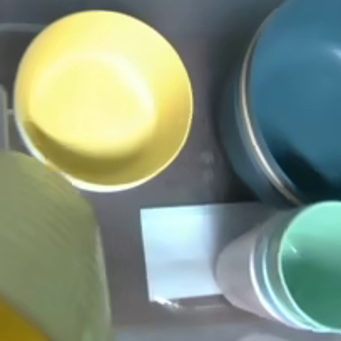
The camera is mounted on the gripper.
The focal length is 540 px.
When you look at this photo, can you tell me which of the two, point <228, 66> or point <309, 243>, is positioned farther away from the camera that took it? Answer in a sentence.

Point <228, 66> is further away.

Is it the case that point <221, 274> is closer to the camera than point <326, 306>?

no

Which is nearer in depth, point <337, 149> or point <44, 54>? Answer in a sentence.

The nearer one is point <44, 54>.

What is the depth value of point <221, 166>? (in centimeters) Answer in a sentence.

Its depth is about 44.7 cm.

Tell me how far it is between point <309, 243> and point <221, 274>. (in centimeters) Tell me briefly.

Close to 6.9 cm.

